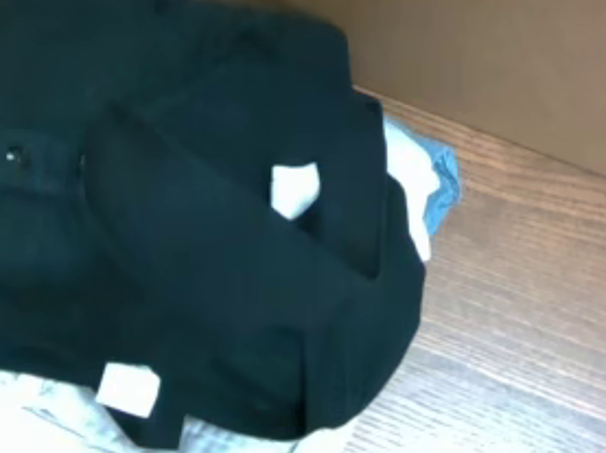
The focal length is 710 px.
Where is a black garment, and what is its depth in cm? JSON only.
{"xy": [123, 257], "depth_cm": 32.5}
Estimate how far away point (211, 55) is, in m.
0.386
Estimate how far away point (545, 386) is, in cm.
45.4
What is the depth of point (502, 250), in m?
0.486
